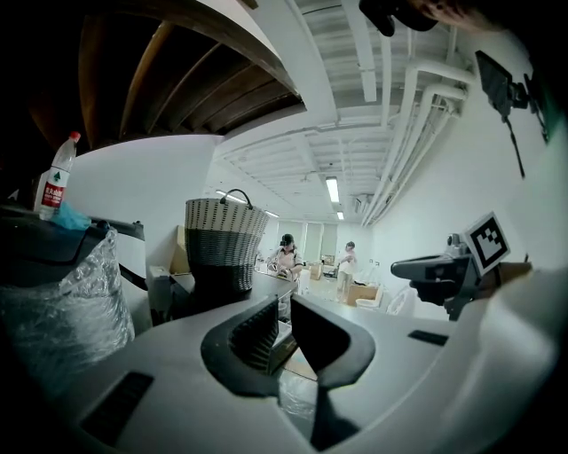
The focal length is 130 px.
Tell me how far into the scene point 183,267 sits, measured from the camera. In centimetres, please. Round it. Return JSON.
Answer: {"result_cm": 114}
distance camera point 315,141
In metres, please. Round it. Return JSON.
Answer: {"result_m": 1.80}
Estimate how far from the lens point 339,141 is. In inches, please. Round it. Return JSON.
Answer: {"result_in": 57}
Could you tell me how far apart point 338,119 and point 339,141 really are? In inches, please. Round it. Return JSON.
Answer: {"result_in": 14}
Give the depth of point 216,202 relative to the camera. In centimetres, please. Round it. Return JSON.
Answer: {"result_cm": 53}
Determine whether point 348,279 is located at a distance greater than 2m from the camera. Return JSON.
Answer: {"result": true}
